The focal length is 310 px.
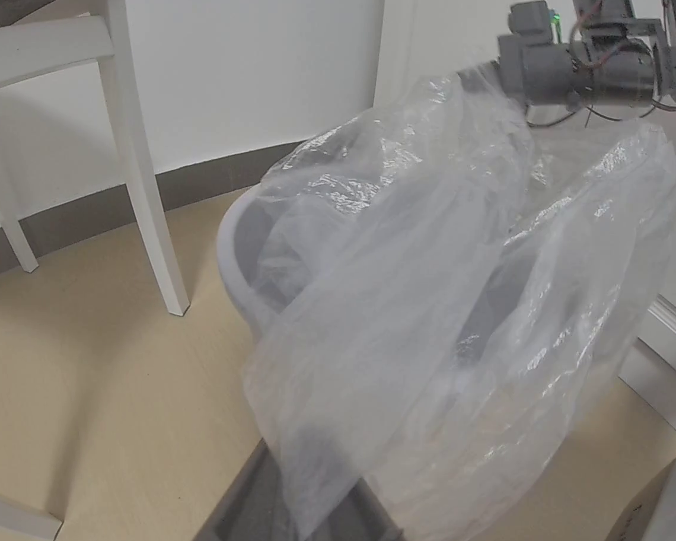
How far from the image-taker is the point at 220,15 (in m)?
0.477

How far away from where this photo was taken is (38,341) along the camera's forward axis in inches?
13.13

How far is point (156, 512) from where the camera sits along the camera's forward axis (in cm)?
22.6

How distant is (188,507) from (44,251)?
58.6 centimetres

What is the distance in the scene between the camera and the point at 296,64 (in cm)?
65.5

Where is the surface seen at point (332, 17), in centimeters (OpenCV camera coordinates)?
(0.4, -62.7, 63.7)

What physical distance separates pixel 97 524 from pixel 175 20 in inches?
30.55

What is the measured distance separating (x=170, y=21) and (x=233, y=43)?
140mm

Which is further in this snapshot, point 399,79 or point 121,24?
point 399,79

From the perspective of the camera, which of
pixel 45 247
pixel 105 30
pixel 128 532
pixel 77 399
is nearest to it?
pixel 105 30

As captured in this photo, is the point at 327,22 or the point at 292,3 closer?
the point at 292,3

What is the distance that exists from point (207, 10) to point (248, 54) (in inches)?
5.15

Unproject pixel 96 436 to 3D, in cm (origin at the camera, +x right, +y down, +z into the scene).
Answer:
(-27.5, 19.7, 26.6)

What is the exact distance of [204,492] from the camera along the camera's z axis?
254mm

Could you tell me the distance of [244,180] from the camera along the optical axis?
2.412 ft

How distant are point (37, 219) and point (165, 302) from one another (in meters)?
0.349

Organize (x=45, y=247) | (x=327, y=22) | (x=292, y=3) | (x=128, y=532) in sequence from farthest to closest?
(x=327, y=22) > (x=292, y=3) > (x=45, y=247) > (x=128, y=532)

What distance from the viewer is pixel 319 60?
689 millimetres

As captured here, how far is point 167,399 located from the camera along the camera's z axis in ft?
1.061

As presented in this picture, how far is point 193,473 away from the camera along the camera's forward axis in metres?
0.266

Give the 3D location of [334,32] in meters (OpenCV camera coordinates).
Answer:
(0.006, -0.602, 0.665)

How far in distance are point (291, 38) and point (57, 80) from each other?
504 millimetres

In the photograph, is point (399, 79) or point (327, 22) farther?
point (327, 22)
